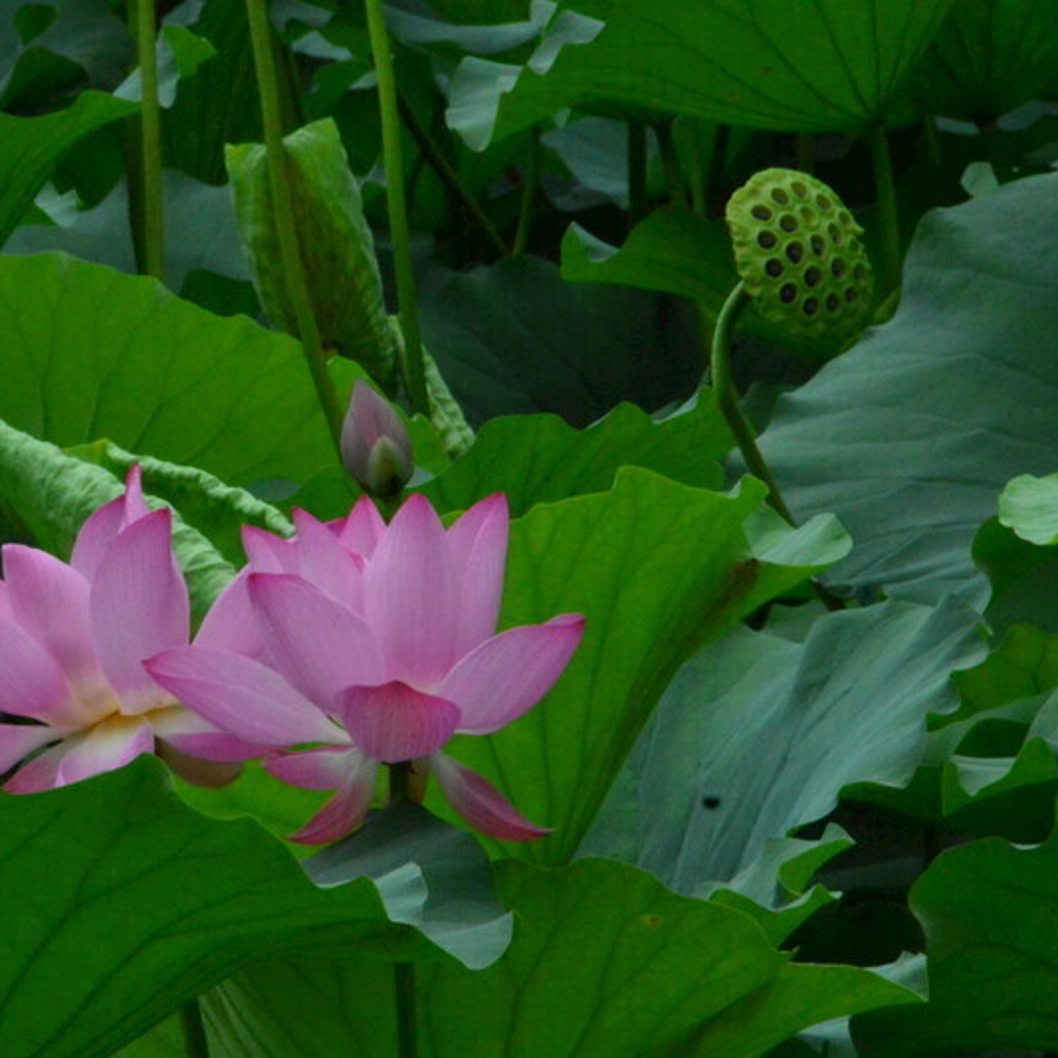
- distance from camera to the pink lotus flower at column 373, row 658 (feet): 5
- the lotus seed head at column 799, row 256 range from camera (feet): 6
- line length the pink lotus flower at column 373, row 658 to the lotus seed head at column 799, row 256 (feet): 2
